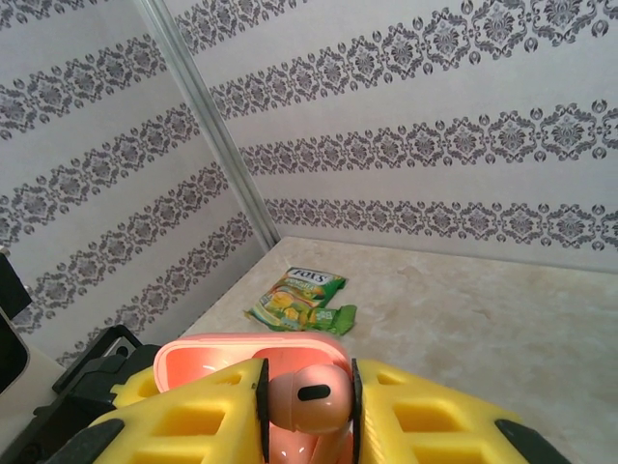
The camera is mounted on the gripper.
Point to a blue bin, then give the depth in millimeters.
not found
Point to a pink earbud.
[307, 394]
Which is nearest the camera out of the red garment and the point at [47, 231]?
no red garment in this image
